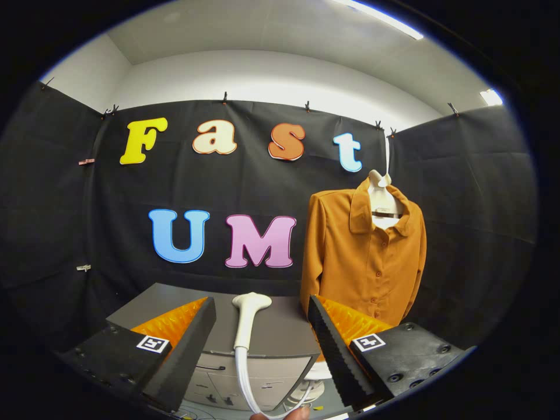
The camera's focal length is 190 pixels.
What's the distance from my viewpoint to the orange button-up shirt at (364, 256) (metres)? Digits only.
0.467
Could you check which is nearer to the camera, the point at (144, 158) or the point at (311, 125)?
point at (144, 158)
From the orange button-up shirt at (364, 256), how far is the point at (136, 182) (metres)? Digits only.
1.052
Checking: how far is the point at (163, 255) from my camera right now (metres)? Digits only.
0.818
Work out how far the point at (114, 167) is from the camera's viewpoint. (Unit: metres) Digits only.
0.715
